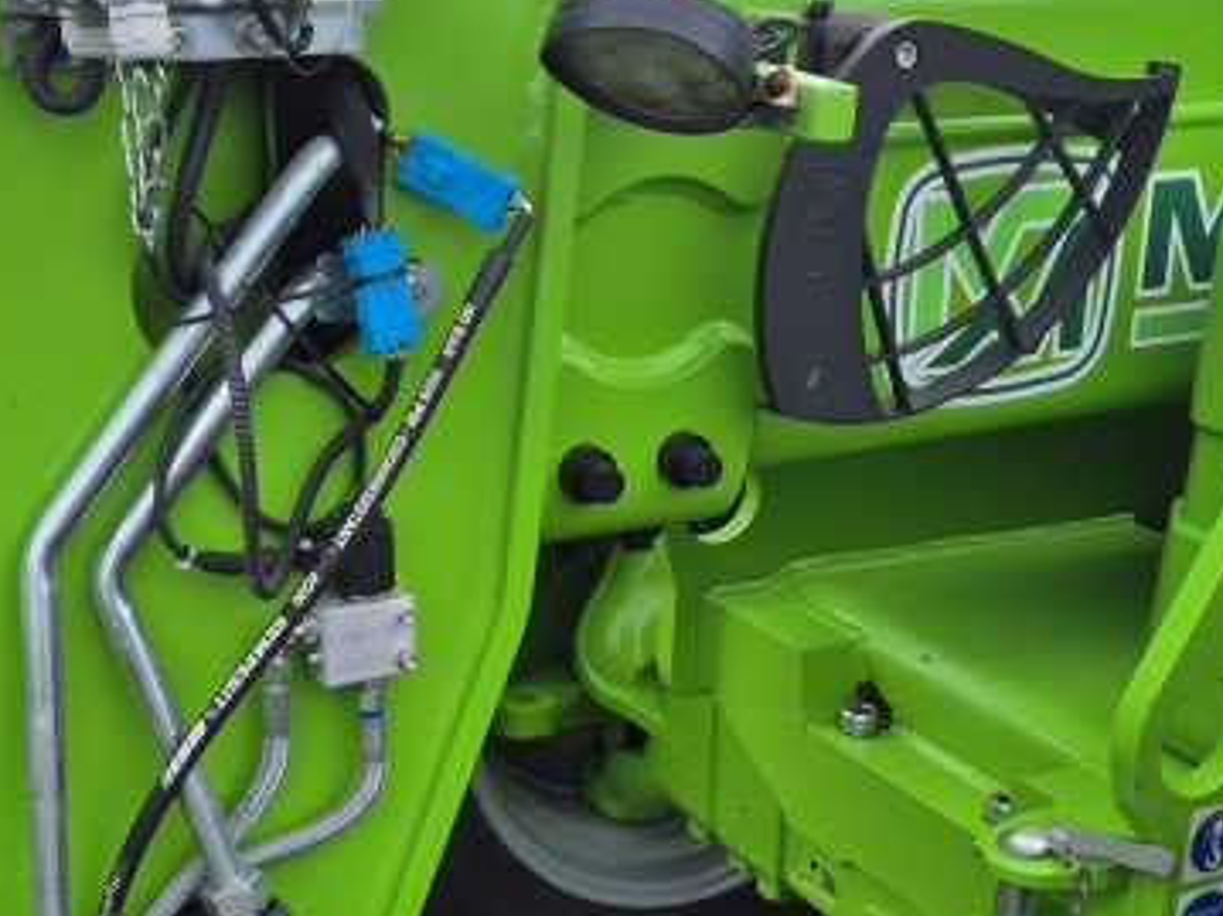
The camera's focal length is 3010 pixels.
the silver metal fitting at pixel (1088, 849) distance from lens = 200 centimetres
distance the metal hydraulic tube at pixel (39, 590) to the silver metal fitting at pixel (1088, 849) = 71 centimetres
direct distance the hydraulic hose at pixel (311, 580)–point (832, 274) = 47 centimetres
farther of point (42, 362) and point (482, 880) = Point (482, 880)
